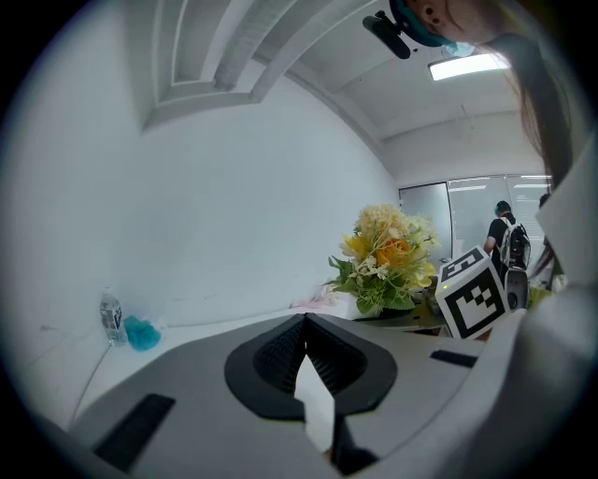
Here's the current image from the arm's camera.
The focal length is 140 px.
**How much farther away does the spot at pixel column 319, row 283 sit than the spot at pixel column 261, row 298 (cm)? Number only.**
24.9

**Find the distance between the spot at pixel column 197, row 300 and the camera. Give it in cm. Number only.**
48.3

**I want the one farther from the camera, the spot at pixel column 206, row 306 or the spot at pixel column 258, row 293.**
spot at pixel column 258, row 293

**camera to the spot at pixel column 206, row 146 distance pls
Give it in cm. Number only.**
49.6

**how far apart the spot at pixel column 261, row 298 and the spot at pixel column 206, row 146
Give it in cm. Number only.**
77.2

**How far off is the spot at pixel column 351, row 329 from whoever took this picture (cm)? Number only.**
7.7

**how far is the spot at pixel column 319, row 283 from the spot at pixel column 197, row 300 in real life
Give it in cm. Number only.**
69.9

